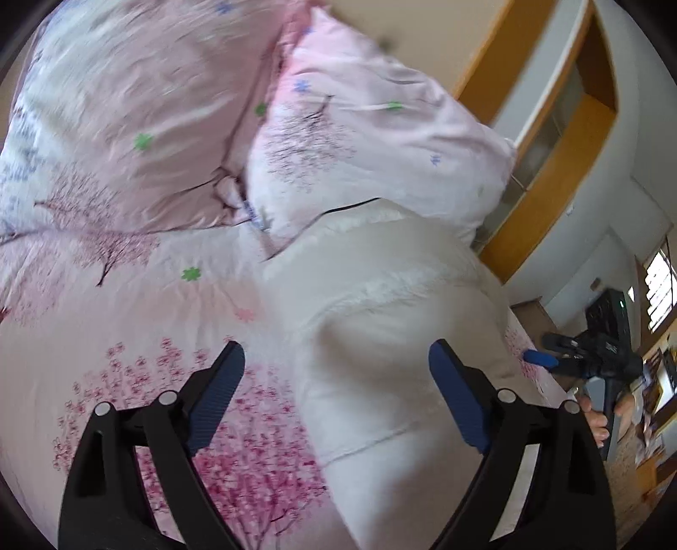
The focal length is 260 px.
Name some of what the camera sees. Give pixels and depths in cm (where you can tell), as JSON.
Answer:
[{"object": "pale floral pillows", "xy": [372, 140], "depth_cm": 32.3}, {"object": "pink cherry-blossom bedspread", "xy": [148, 305], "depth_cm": 21.0}, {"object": "bulky off-white quilted puffer jacket", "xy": [381, 339]}]

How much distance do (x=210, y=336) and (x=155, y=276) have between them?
3.92 inches

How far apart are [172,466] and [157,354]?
187 millimetres

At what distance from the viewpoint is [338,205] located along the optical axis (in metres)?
0.356

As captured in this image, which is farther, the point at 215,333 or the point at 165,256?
the point at 165,256

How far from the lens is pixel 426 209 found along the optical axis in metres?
0.398

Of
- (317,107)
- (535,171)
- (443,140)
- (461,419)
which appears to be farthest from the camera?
(535,171)

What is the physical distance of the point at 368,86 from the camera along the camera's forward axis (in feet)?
0.891

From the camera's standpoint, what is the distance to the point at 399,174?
0.354 m

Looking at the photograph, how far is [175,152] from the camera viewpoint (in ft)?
0.773

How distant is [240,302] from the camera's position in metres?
0.266

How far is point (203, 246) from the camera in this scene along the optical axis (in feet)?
0.979

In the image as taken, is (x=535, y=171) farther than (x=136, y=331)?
Yes

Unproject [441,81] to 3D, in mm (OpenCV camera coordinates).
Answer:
(219, -408, 398)

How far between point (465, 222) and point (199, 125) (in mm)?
472

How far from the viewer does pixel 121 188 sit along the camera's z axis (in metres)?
0.203

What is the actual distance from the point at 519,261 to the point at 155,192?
1811mm

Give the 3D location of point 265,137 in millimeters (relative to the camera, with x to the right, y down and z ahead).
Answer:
(-96, -187, 306)
